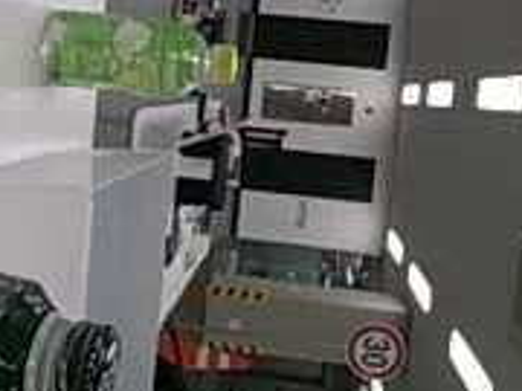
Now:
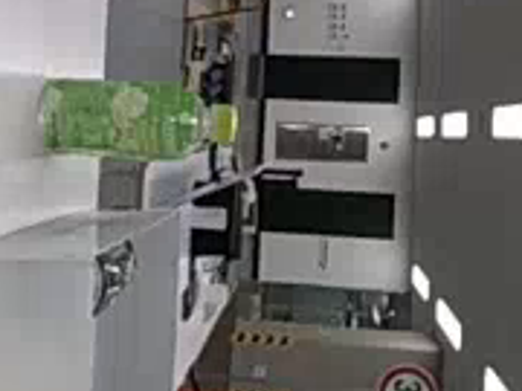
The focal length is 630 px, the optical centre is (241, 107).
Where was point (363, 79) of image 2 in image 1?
[352, 43]
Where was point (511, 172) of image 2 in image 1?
[492, 143]
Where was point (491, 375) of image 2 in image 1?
[457, 337]
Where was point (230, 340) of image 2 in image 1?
[206, 293]
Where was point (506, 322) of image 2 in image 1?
[475, 288]
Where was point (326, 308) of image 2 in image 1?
[301, 266]
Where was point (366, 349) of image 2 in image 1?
[338, 307]
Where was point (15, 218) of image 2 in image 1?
[14, 147]
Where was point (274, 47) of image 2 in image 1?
[264, 6]
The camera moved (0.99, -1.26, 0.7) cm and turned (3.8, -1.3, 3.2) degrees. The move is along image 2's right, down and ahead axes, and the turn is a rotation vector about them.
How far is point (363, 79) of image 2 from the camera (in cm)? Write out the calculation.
Match in image 1: (352, 43)
Lens distortion: small
Without the rotation = (352, 43) rotated by (-3.8, 1.3, -3.2) degrees = (364, 78)
Parallax in x = 364 - 363 = 1 px, too small to triangulate
Estimated depth ≈ 776.7 cm
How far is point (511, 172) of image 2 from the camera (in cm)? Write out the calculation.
Match in image 1: (492, 143)
Lens distortion: small
Without the rotation = (492, 143) rotated by (-3.8, 1.3, -3.2) degrees = (513, 171)
Parallax in x = 513 - 511 = 2 px, too small to triangulate
Estimated depth ≈ 524.1 cm
